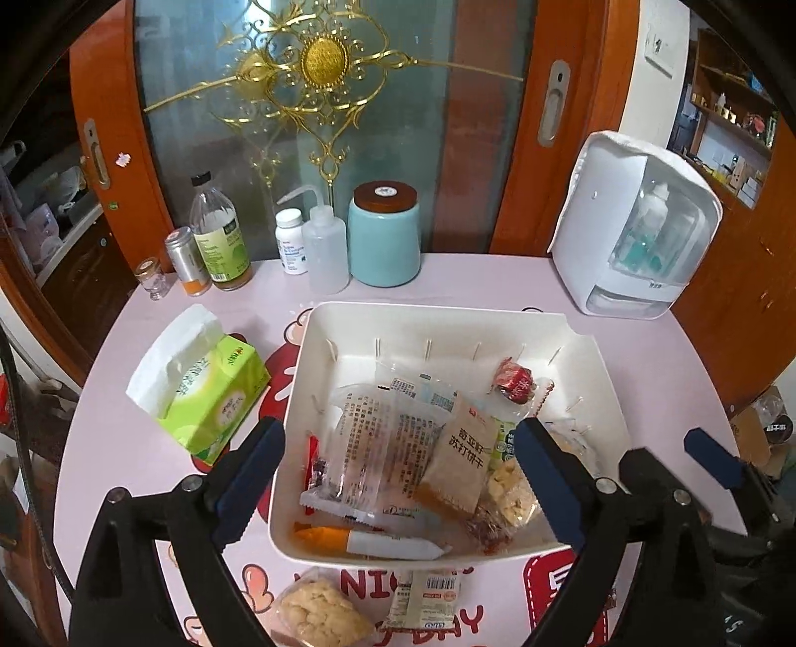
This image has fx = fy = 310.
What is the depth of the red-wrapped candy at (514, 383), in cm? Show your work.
True size ~ 4.1 cm
Opposite edges: (505, 398), (524, 367)
Size in the image = sqrt((524 - 505)**2 + (398 - 367)**2) = 36 px
Depth = focal length * true size / size in the image = 310 * 4.1 / 36 = 35.3 cm
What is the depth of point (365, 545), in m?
0.201
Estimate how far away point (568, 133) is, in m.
0.366
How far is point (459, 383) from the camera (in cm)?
35.8
